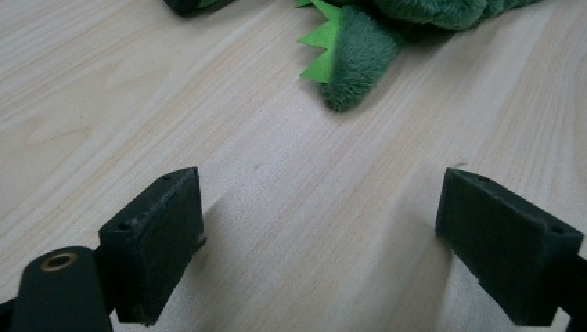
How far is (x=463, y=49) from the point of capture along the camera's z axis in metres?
0.14

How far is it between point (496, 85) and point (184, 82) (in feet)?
0.46

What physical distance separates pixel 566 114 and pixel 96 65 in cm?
20.9

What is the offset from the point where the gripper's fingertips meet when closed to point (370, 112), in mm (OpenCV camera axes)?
(22, -29, 13)

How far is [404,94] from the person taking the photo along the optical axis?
13.1 cm

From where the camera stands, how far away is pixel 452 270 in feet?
0.31

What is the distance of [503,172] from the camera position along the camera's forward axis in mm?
112

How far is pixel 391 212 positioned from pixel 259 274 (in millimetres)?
50

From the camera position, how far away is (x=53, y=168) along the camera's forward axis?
11.4 centimetres

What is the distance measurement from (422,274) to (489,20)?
140mm

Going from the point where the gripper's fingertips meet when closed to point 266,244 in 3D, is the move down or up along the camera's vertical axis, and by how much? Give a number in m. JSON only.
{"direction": "down", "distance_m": 0.020}

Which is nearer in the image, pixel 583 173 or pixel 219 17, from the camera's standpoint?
pixel 583 173

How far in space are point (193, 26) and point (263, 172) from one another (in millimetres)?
92

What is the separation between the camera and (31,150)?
4.62 inches

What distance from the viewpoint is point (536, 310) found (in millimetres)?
58

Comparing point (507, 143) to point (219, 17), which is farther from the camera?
point (219, 17)

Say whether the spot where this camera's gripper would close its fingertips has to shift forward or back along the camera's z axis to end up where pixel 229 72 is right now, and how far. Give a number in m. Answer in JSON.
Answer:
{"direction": "forward", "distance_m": 0.024}

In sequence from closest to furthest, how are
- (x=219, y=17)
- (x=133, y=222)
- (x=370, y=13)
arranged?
(x=133, y=222), (x=370, y=13), (x=219, y=17)

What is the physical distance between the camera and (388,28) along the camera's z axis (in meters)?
0.13

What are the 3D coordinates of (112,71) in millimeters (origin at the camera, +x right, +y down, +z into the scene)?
(-83, -43, 137)

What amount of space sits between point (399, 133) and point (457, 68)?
4.9 centimetres

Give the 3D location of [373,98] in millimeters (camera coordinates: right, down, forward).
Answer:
(35, -29, 130)

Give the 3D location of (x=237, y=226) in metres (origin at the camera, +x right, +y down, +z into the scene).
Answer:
(-0.019, 0.021, 0.103)

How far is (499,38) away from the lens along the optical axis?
148 millimetres

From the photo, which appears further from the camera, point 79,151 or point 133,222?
point 79,151

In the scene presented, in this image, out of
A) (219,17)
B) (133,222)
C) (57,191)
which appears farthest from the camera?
(219,17)

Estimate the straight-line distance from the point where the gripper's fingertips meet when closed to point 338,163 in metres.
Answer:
0.01
